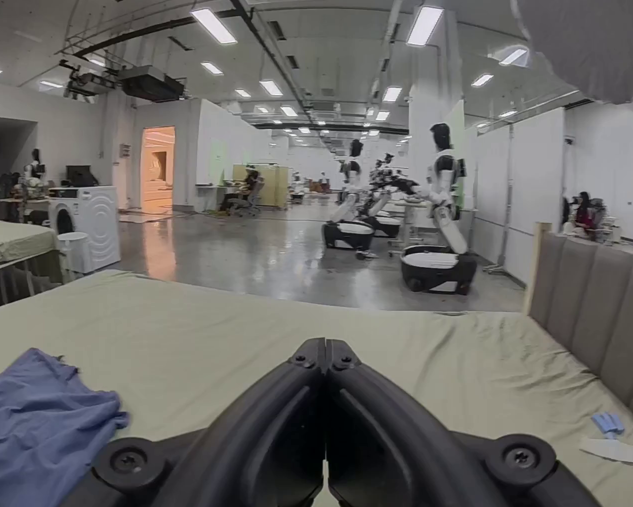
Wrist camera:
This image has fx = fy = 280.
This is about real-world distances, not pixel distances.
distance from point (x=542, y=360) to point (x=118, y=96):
876 cm
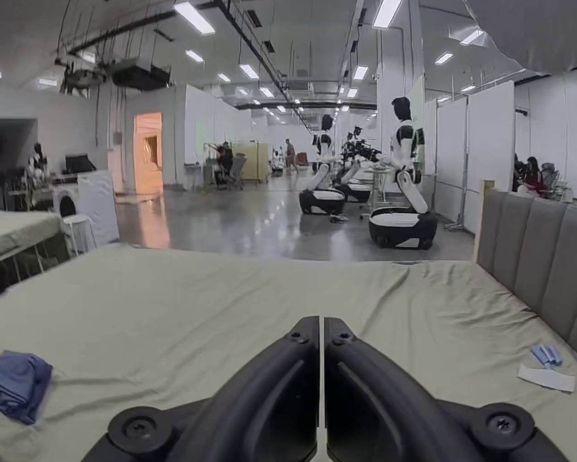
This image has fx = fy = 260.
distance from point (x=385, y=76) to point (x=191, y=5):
440 cm
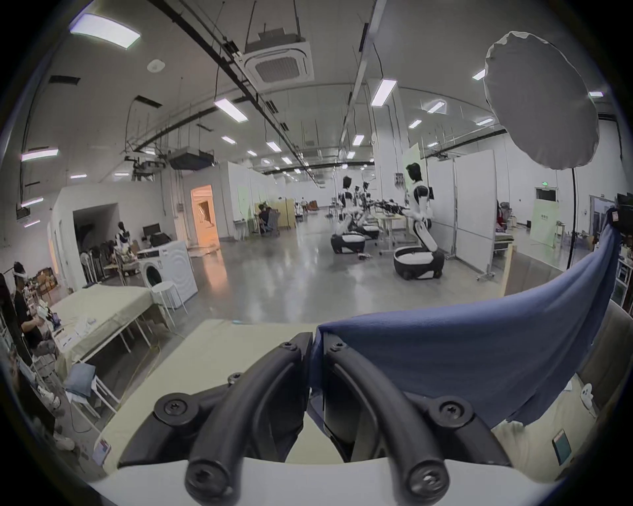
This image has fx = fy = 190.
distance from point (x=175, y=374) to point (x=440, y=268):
285 cm
